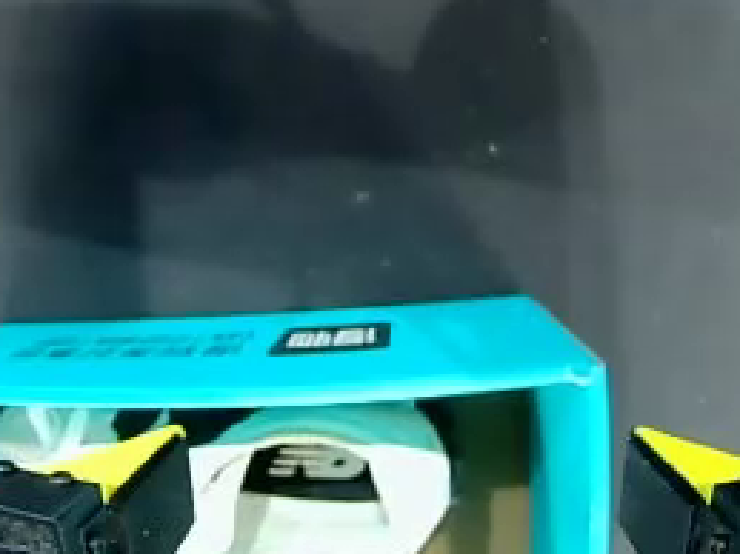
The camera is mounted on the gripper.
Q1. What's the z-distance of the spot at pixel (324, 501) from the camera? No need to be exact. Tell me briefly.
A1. About 32 cm.

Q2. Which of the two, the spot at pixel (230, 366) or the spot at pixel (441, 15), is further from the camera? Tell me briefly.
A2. My answer is the spot at pixel (441, 15).

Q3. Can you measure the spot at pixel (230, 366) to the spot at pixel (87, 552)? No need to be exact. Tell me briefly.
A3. It's about 19 cm.

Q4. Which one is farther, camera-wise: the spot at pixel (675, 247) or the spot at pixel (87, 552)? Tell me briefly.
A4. It would be the spot at pixel (675, 247).

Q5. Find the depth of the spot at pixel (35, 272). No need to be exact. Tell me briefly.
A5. Somewhere near 37 cm.

